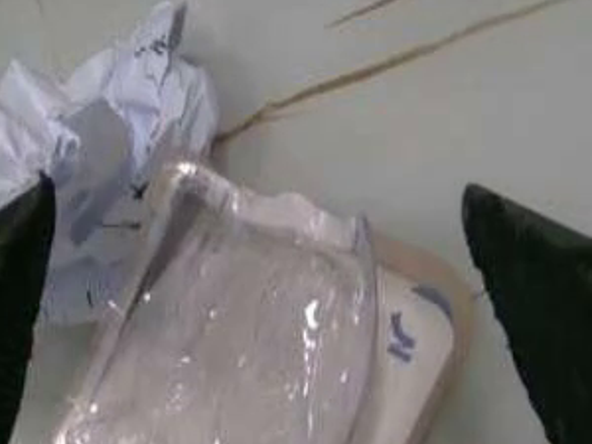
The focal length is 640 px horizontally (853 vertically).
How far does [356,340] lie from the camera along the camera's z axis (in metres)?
0.182

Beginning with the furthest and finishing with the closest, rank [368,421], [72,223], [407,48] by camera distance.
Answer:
[407,48] > [72,223] > [368,421]

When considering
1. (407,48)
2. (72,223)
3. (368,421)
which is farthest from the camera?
(407,48)

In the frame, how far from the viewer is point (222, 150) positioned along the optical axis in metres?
0.250

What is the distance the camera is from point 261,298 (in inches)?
8.18

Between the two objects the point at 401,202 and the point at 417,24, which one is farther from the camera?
the point at 417,24

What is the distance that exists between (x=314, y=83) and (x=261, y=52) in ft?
0.118

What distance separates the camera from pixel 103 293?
0.210m

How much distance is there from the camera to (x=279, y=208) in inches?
8.80

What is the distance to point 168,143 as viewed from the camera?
0.700 feet

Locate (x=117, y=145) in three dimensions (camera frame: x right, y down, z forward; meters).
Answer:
(-0.058, -0.019, 0.199)

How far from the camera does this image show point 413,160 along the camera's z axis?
8.29 inches

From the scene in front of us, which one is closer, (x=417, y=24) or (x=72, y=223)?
(x=72, y=223)

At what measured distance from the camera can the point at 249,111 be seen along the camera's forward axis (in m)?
0.256

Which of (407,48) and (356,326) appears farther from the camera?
(407,48)

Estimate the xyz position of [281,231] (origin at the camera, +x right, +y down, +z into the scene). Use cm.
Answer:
(-0.6, 0.3, 21.9)

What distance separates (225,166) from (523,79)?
0.342 feet

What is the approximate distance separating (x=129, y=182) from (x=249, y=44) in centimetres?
9.7

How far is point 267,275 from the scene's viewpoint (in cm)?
21.2

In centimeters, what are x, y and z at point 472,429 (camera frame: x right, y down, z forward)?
(4.0, 3.6, 15.5)

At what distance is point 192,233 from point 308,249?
0.042 metres

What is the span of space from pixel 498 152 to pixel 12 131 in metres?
0.175
